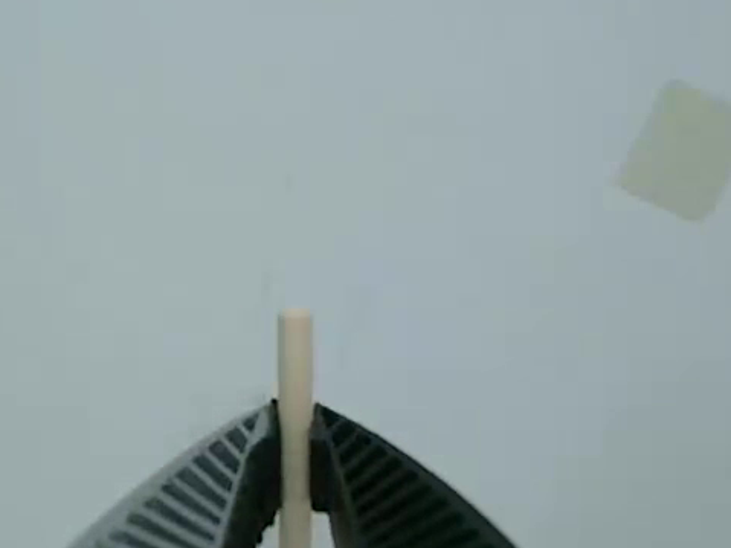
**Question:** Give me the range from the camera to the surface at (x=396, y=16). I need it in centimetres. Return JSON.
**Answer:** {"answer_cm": 28.0}

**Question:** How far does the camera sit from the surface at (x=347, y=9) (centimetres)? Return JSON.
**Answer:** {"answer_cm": 27.8}

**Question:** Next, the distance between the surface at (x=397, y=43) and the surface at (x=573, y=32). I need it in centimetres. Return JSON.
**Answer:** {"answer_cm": 7.2}

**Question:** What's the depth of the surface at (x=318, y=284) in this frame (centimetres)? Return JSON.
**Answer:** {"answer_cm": 29.4}

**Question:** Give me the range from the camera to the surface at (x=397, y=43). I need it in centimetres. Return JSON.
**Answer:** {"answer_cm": 28.3}

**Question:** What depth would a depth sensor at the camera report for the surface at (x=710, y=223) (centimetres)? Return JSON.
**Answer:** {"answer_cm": 31.4}

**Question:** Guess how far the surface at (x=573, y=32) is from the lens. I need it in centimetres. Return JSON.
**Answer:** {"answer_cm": 28.9}

